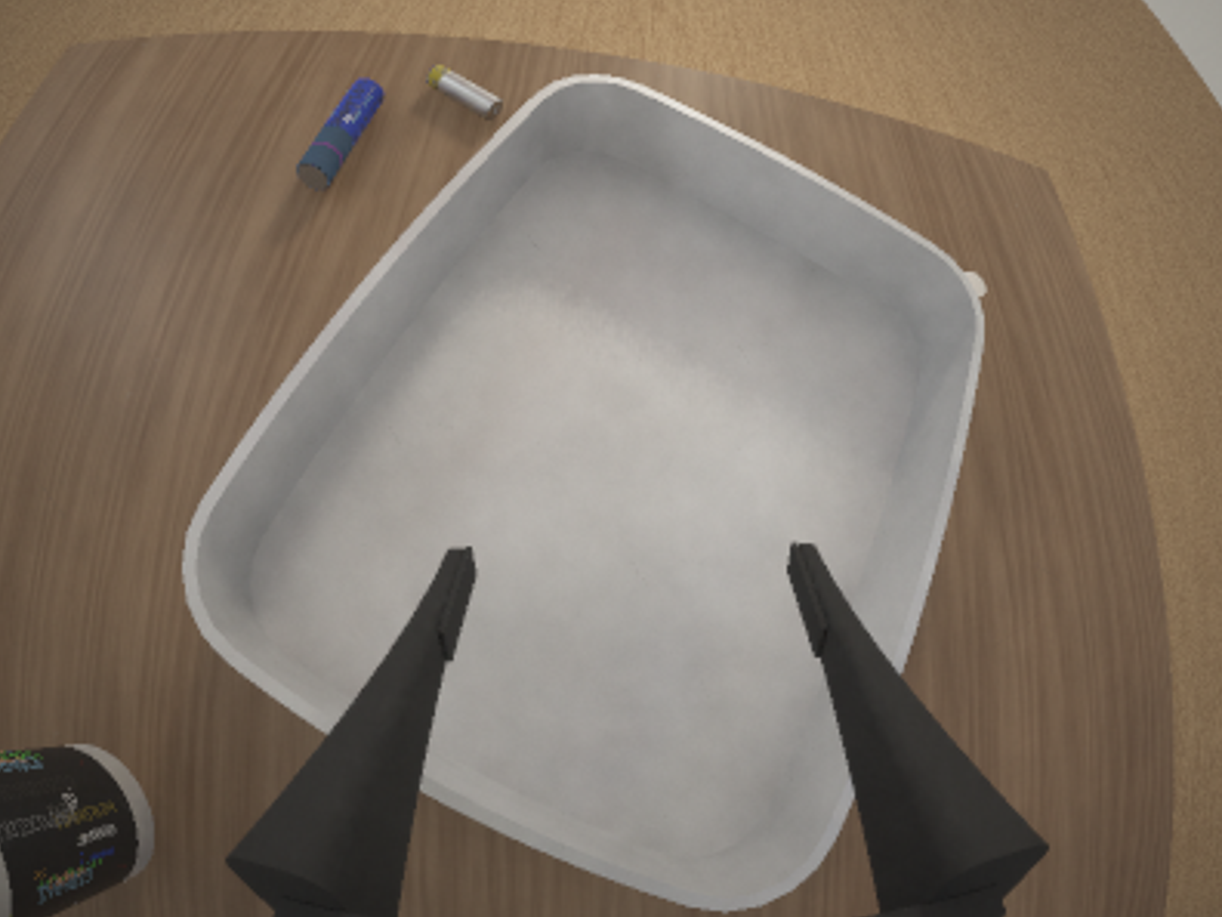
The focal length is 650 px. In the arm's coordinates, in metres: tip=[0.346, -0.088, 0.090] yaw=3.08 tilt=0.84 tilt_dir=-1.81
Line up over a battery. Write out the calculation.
Battery: at (340, 134)
Where the gripper would land if lowered vertically: (582, 598)
Error right in the image: about -0.138 m
Error up in the image: about 0.219 m
Image right, in the arm's axes = (cos(yaw), sin(yaw)) = (cos(3.08), sin(3.08)) = (-0.998, 0.062)
Image up, in the arm's axes = (-sin(yaw), cos(yaw)) = (-0.062, -0.998)
Move = error right * image right + error up * image up = -0.138 * (-0.998, 0.062) + 0.219 * (-0.062, -0.998) = (0.124, -0.227) m
Target = tip + move = (0.346, -0.088) + (0.124, -0.227) = (0.470, -0.315) m
Distance to move = sqrt(0.124^2 + (-0.227)^2) = 0.259 m
Lined up before the move (within 0.02 m)? 0.259 >= 0.02, so no
